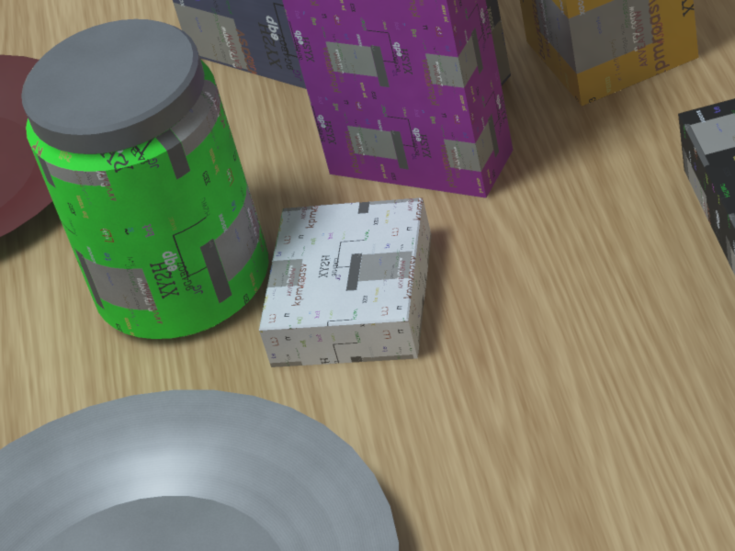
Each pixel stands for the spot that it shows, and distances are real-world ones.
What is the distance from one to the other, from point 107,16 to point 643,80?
0.330 metres

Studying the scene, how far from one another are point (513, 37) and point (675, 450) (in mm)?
311

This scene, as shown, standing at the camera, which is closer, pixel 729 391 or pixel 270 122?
pixel 729 391

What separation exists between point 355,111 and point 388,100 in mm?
23

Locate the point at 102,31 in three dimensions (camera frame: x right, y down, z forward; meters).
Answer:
(-0.122, -0.112, 0.891)

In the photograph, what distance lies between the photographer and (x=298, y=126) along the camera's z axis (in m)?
1.029

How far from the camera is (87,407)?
877mm

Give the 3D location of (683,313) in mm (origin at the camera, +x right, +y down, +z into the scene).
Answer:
(143, 17, 876)

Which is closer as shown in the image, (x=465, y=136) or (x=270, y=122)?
(x=465, y=136)

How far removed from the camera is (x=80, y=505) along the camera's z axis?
2.801ft

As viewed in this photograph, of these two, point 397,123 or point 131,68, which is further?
point 397,123

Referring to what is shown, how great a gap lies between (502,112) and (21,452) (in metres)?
0.288

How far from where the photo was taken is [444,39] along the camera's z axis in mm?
893

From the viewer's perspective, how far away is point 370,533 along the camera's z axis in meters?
0.796

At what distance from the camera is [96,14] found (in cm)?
114.3

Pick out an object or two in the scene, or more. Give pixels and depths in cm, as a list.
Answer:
- box [347, 284]: 89.4 cm

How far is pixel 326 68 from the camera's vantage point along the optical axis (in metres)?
0.940

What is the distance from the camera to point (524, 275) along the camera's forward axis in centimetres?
91.4
